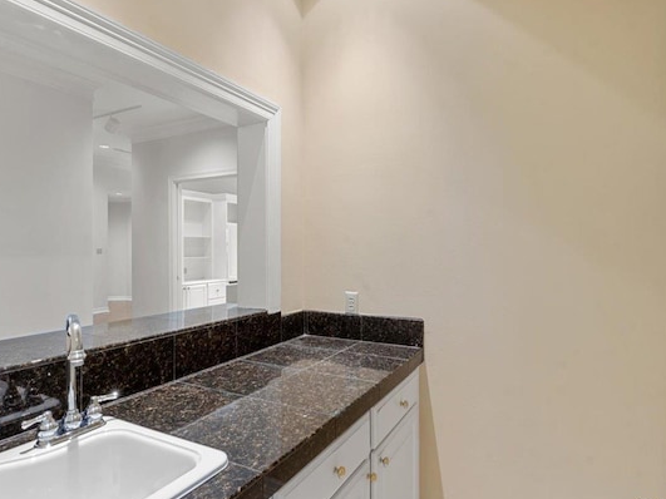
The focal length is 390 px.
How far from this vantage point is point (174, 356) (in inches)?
57.4

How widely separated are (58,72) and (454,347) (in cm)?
328

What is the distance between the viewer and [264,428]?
1074 mm

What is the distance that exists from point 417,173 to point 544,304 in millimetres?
843

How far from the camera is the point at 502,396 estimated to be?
1.74 meters

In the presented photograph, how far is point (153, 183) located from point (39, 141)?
1402 millimetres

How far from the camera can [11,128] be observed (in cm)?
285

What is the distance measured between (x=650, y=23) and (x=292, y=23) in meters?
1.64

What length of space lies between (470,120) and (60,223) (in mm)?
3102

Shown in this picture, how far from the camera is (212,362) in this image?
5.31 ft

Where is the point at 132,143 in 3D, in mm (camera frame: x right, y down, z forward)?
(-2314, -1224, 4524)

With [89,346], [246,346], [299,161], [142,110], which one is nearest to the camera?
[89,346]

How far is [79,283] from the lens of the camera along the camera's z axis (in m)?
3.18

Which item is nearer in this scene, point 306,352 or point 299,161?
point 306,352

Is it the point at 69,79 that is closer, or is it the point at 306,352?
the point at 306,352

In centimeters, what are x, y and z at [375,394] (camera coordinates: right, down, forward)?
(16, 52, 138)

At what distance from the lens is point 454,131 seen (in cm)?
184

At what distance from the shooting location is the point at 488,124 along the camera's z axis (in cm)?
177

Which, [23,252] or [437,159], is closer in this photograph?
[437,159]

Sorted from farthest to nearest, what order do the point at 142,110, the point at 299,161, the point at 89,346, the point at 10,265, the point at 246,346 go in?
the point at 142,110 → the point at 10,265 → the point at 299,161 → the point at 246,346 → the point at 89,346

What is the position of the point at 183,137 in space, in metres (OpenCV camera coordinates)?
(-1.60, -1.21, 4.21)

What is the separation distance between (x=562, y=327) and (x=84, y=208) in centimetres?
351

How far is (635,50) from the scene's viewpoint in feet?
5.00
